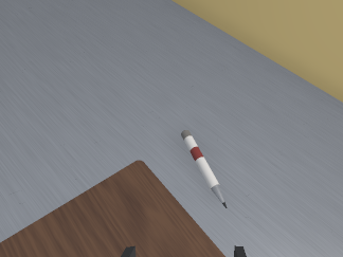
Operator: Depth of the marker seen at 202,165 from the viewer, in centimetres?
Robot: 31.2 cm
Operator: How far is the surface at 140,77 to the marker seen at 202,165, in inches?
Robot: 9.7 in
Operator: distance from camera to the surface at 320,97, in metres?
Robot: 0.471 m
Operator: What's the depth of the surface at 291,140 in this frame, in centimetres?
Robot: 37.7 cm
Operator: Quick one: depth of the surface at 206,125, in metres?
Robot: 0.386 m
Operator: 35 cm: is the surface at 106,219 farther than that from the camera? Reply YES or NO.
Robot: NO
